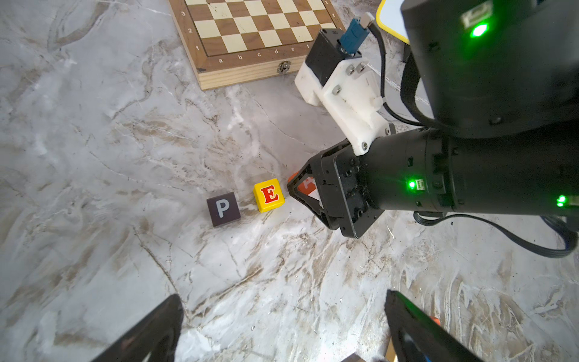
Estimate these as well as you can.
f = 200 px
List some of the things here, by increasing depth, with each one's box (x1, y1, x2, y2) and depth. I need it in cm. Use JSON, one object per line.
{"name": "wooden object", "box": [207, 192, 241, 227], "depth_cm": 21.8}
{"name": "wooden chess board", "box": [169, 0, 345, 90], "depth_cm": 25.7}

